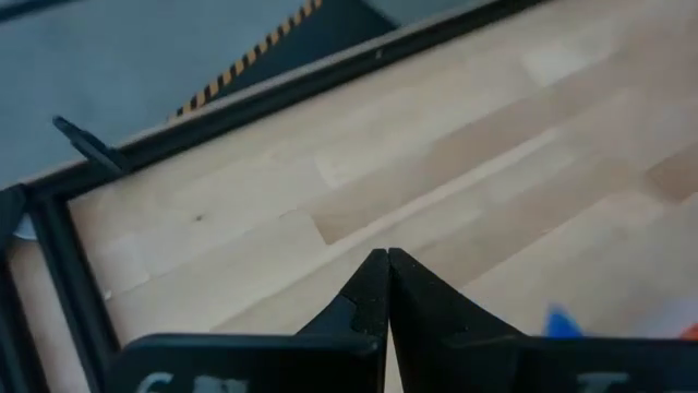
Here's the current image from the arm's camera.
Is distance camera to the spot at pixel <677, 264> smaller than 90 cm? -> Yep
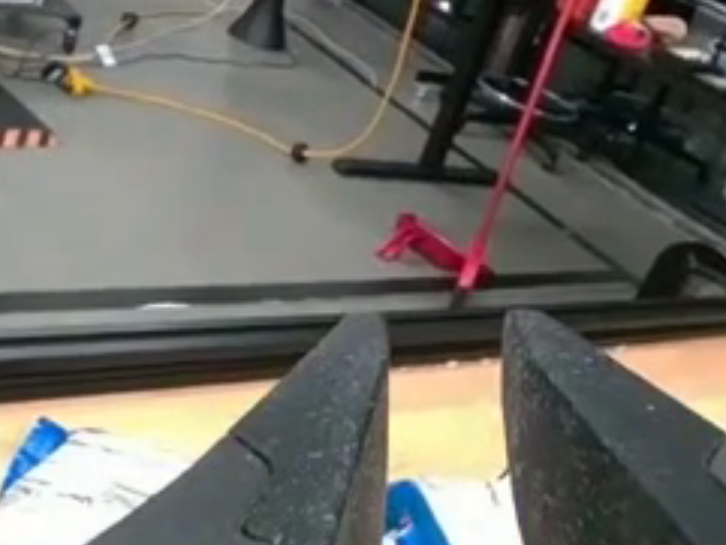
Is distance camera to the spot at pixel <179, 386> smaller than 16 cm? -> Nope
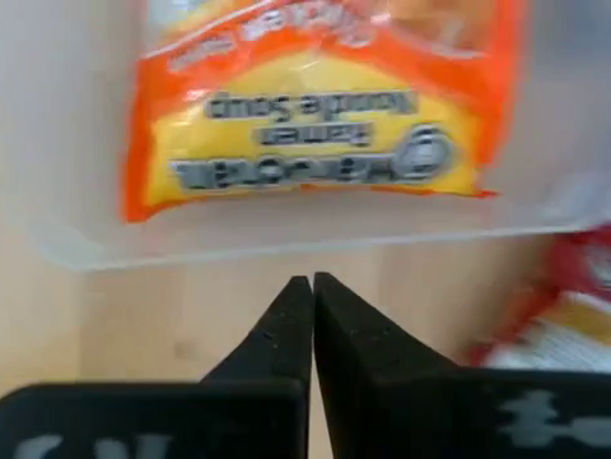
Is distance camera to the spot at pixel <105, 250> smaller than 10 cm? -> Nope
